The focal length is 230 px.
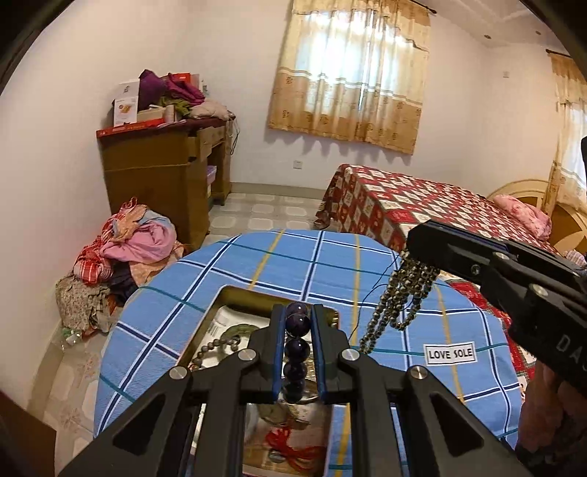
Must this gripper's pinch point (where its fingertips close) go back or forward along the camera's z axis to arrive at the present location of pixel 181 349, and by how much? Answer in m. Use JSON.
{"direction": "forward", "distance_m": 0.092}

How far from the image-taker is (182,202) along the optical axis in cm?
107.1

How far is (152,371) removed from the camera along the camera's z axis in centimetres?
18.7

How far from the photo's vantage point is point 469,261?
7.5cm

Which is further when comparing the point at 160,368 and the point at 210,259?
the point at 210,259

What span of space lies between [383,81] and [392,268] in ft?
7.05

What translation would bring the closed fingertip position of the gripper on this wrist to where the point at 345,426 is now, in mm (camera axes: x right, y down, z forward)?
(51, 145, 49)

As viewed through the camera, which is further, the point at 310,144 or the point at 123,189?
the point at 310,144

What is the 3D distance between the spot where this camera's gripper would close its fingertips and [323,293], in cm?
21.6

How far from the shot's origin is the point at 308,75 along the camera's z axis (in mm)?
1582

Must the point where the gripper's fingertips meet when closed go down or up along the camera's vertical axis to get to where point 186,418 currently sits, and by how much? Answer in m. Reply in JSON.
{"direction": "down", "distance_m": 0.019}

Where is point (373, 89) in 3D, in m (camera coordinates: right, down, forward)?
(0.731, -1.554, 1.644)

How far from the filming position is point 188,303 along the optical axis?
0.920ft

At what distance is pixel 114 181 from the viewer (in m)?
0.93

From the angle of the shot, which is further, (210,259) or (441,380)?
(210,259)

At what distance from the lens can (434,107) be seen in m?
1.72

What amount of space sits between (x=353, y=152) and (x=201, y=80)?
5.346ft

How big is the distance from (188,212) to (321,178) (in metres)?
1.53

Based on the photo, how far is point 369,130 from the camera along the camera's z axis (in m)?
1.84

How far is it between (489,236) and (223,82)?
2316 millimetres

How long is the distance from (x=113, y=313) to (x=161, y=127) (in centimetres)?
93.8

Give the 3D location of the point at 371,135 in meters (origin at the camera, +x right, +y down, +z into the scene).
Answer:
(0.713, -1.127, 1.867)

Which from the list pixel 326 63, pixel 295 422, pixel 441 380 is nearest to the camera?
pixel 295 422

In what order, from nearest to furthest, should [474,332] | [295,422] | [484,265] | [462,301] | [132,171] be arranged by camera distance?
[484,265]
[295,422]
[474,332]
[462,301]
[132,171]

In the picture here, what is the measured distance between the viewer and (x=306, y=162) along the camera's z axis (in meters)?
2.15

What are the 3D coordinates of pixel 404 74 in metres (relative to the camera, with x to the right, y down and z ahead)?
(1.073, -1.779, 1.528)

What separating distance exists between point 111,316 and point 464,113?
3.58 m
